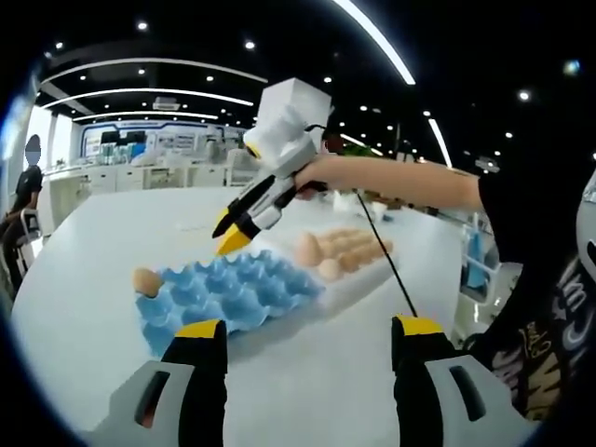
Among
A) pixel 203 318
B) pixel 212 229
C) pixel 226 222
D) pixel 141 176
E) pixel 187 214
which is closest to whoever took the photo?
pixel 203 318

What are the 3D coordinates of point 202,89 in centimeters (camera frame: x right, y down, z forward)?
(-262.6, -354.4, 363.0)

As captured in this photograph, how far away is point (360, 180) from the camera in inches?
10.24

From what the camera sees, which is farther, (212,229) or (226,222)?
(212,229)

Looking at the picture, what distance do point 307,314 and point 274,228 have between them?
346 mm

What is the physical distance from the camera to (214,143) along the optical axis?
302.8 centimetres

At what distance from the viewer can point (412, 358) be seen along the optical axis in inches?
2.40

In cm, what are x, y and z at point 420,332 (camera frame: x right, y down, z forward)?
(5.9, 5.3, 7.8)

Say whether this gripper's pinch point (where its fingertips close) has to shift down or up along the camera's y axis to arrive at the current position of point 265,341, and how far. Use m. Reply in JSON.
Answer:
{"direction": "down", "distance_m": 0.081}

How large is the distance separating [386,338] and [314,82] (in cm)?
431.4

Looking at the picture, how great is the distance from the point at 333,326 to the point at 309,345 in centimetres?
5.1

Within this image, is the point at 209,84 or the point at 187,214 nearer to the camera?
the point at 187,214

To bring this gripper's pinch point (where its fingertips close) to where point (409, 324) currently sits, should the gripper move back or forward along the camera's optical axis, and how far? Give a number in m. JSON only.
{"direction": "back", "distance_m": 0.038}

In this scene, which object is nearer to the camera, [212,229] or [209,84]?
[212,229]

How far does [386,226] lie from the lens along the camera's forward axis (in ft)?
2.67

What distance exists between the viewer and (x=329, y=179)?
10.08 inches

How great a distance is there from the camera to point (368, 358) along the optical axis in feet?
0.63

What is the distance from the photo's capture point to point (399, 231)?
788 millimetres

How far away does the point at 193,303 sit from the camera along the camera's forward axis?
0.637 ft

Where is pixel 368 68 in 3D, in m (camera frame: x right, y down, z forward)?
(1.057, -2.673, 2.376)

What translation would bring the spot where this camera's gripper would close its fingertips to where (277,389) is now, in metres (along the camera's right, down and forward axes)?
(-0.025, 0.105, 0.018)

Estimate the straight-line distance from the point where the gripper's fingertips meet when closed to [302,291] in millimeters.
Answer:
149

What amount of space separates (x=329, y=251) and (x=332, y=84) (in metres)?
4.09

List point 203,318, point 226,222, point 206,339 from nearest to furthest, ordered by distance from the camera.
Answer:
point 206,339 < point 203,318 < point 226,222

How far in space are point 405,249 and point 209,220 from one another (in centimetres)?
62.2

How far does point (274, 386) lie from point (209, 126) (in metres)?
7.12

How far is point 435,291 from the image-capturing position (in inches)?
14.01
